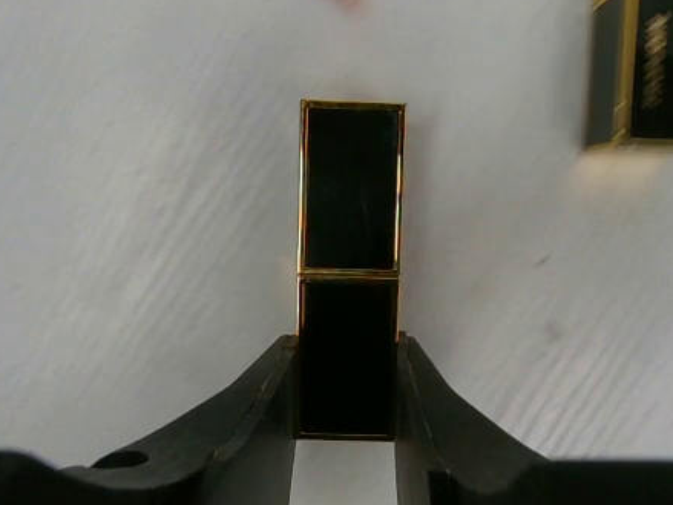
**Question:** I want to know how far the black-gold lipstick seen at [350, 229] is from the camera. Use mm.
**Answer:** 137 mm.

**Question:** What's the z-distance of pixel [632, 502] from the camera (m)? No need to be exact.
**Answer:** 0.03 m.

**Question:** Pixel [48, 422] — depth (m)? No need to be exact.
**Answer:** 0.17 m.

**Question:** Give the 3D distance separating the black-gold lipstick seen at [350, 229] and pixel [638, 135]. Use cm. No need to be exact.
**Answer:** 7 cm.

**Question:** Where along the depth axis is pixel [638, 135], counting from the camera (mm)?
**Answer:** 130 mm.

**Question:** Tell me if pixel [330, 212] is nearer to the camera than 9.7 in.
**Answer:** Yes.

